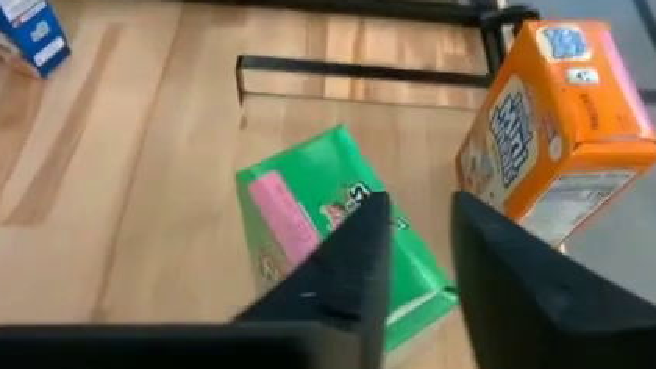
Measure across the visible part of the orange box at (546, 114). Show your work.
Physical size ~ 8.4 cm
Endpoints: (494, 81), (642, 174)
Size in pixels = sqrt((642 - 494)**2 + (174 - 81)**2) = 175 px
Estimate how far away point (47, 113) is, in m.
0.47
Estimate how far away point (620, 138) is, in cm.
19.3
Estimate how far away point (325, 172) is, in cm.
16.4
